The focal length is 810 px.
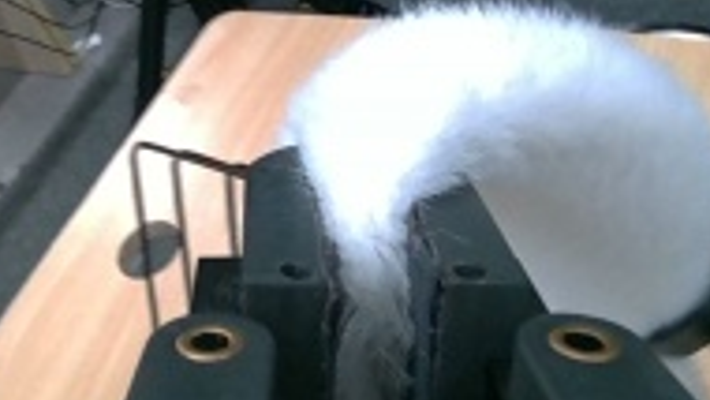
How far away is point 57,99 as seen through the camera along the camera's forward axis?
169.7cm

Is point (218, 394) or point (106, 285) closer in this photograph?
point (218, 394)

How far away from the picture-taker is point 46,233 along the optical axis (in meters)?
1.464

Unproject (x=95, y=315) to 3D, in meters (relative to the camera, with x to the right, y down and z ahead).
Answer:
(-0.178, 0.079, 0.540)

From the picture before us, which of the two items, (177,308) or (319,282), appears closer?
(319,282)

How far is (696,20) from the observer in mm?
1385

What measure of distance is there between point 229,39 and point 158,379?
0.649 metres

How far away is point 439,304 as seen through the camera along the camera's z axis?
0.265 ft

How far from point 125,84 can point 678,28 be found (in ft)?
3.466

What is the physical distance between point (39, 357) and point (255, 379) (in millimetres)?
518

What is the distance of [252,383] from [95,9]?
1.973 metres

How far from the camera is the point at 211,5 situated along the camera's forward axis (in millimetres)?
1631

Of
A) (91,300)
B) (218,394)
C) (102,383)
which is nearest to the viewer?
(218,394)

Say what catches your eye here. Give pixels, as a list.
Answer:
- white fur (521,151)

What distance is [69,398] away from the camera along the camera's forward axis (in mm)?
504

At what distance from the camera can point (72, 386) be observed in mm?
509

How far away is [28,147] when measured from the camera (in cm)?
162.5

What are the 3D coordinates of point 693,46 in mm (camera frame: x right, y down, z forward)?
(219, -101, 553)
